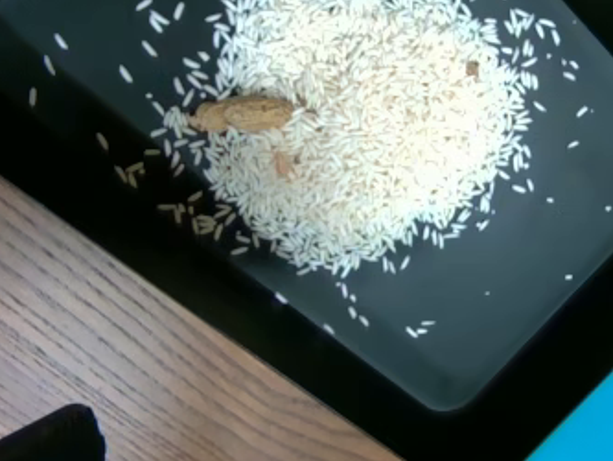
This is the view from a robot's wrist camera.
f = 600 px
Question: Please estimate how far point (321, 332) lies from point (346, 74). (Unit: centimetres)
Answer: 10.8

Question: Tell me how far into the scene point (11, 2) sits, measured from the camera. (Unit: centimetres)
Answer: 22.3

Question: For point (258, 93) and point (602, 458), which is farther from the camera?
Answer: point (602, 458)

